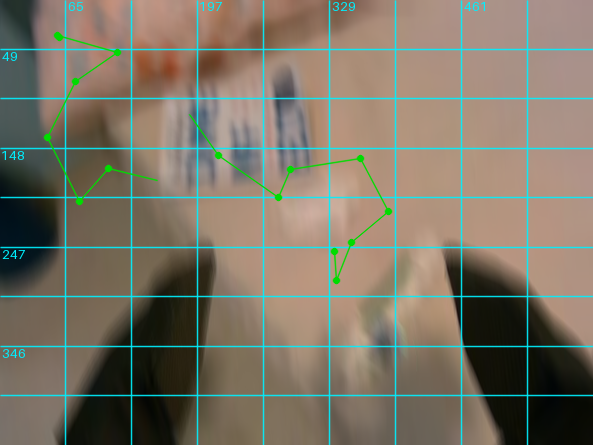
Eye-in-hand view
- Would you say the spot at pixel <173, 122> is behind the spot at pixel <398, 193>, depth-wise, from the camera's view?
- Yes
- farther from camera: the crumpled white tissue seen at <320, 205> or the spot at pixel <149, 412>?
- The crumpled white tissue seen at <320, 205>
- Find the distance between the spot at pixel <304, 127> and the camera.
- 43.7 centimeters
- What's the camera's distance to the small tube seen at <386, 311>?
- 30.2 centimeters
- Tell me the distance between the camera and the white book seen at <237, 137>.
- 45.7 centimeters
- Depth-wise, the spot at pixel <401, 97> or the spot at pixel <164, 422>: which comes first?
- The spot at pixel <164, 422>
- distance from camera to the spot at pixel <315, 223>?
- 37.1 centimeters
